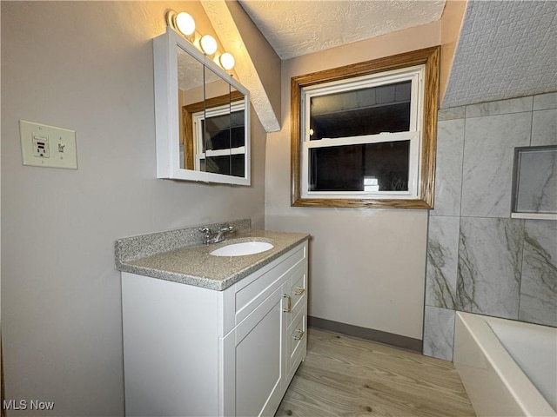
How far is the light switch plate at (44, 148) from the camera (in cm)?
71.7
